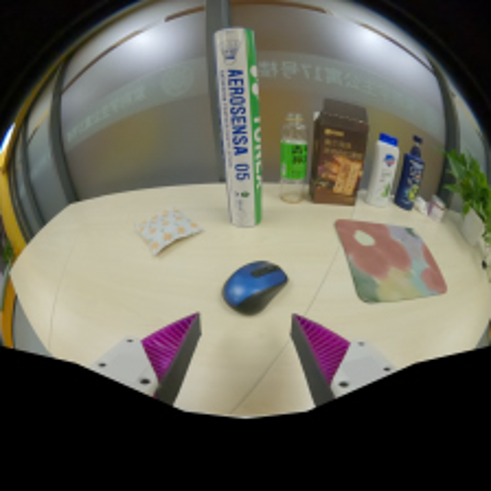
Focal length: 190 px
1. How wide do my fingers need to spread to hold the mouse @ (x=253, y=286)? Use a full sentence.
The mouse @ (x=253, y=286) has a width of 55 millimetres.
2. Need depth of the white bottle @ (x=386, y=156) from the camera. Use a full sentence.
The camera depth at the white bottle @ (x=386, y=156) is 332 millimetres.
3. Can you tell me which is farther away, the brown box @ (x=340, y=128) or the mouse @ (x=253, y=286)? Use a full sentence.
Looking at the brown box @ (x=340, y=128) and the mouse @ (x=253, y=286), the one further back is the brown box.
